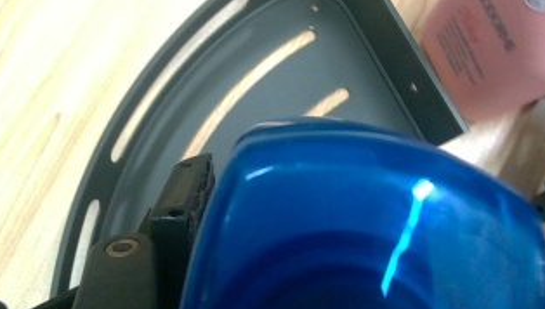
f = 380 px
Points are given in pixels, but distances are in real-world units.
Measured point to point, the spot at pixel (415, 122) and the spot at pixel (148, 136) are 15 cm apart.
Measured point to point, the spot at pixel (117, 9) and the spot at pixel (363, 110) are 16 cm apart.
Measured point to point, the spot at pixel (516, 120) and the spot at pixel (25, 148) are 28 cm apart.
